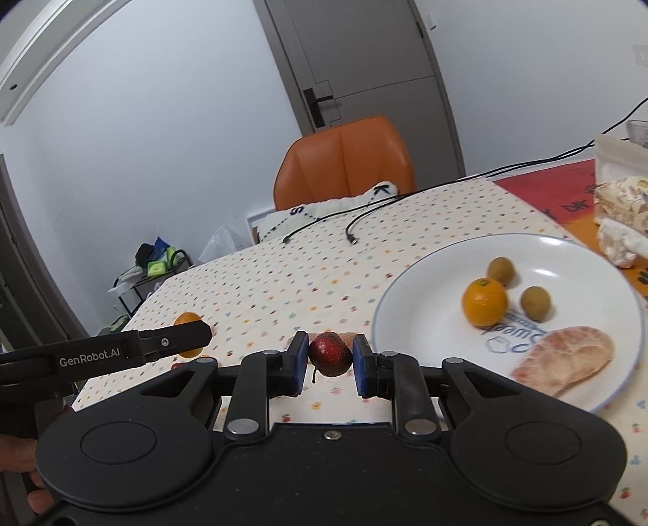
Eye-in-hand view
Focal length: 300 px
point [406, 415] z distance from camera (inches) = 2.4
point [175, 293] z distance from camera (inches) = 20.9
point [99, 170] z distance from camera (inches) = 63.5
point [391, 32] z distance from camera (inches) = 52.3
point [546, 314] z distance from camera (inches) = 7.6
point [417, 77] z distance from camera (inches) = 57.4
